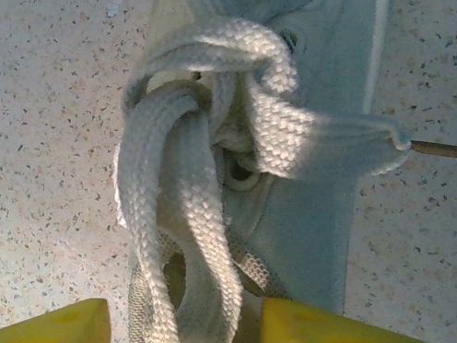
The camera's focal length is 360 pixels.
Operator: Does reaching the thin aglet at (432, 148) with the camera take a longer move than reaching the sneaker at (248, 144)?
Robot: yes
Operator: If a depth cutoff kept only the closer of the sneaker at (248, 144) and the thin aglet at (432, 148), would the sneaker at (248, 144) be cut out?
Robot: no
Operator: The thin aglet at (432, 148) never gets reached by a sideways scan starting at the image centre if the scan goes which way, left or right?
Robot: left
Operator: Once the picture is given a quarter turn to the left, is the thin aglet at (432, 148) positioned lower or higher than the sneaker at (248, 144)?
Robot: higher
